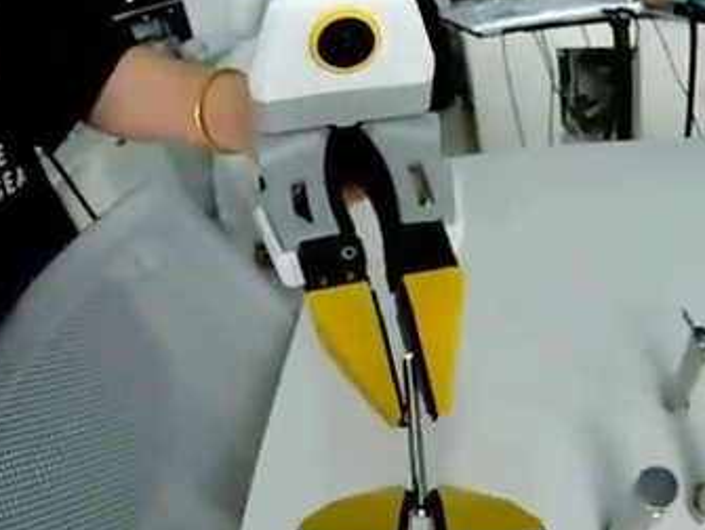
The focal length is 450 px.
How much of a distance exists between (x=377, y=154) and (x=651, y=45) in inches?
79.94

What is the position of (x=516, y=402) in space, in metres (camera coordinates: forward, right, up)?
(0.252, 0.100, -0.085)

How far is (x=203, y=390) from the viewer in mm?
320

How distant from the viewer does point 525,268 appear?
1.157ft

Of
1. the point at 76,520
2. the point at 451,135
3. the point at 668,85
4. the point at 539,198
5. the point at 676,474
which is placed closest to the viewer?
the point at 676,474

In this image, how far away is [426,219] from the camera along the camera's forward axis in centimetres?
16.0

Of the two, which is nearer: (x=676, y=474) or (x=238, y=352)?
(x=676, y=474)

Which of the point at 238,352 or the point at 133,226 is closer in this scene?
the point at 133,226

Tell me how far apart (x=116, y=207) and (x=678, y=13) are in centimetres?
207.1

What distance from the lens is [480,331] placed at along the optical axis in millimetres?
310

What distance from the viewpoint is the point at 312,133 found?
188 mm

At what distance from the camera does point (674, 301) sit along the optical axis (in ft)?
0.898

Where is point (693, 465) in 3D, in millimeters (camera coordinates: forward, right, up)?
(175, 188, -111)

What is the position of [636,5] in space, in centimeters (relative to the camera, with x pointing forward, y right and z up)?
(45.3, 38.4, 37.7)

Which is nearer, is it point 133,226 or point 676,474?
point 676,474

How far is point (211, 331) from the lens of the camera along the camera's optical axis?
1.111ft

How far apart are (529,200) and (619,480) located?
310 mm

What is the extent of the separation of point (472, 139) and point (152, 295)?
8.014ft

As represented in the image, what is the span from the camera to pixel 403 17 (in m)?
0.149

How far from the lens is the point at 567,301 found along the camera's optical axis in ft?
1.010

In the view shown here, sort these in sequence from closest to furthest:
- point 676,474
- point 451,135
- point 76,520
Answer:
1. point 676,474
2. point 76,520
3. point 451,135

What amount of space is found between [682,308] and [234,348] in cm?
35.4

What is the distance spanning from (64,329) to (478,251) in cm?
33.5
